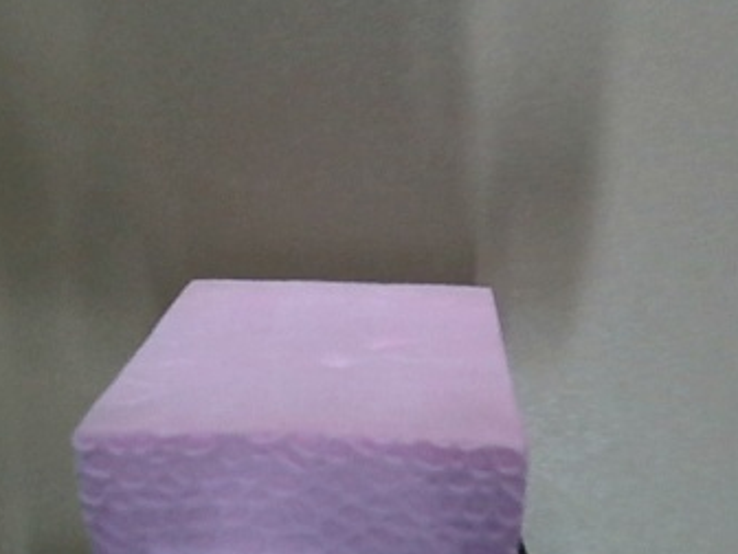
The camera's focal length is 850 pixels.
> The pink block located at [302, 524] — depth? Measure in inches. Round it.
4 in
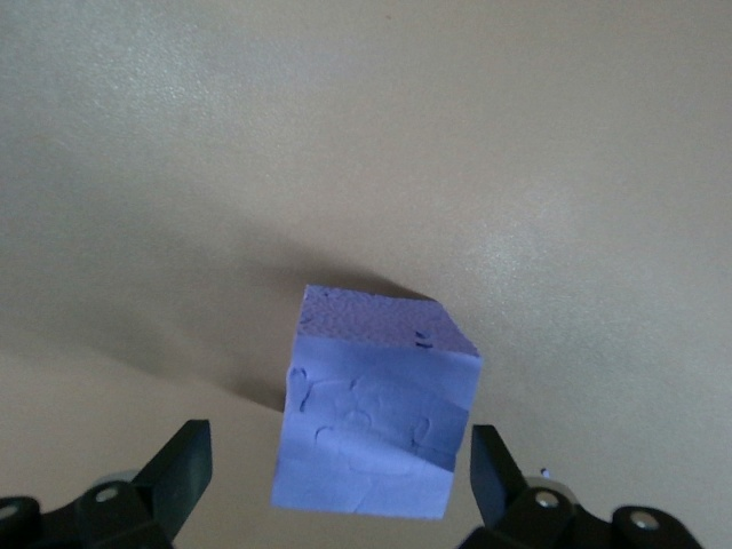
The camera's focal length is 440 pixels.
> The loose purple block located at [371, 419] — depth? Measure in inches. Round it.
5 in
